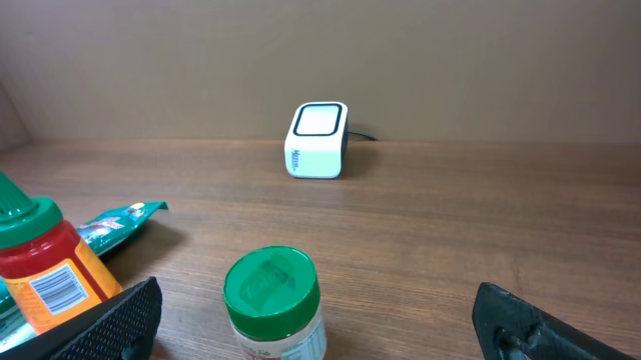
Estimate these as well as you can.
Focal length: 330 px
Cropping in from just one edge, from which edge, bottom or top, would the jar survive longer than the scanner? top
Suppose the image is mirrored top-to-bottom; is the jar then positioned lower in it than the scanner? no
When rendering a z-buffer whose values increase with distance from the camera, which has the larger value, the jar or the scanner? the scanner
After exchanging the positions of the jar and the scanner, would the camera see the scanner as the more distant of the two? no
